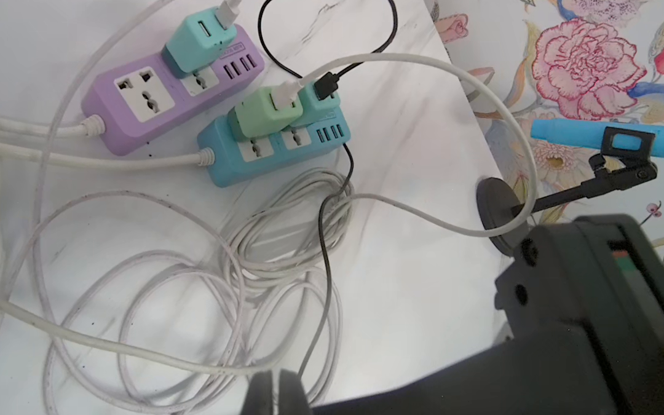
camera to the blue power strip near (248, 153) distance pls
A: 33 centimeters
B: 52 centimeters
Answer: A
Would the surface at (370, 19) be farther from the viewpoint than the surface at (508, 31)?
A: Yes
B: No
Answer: B
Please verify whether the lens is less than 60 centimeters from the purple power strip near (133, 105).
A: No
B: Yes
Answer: B
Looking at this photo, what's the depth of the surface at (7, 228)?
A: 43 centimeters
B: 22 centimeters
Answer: B
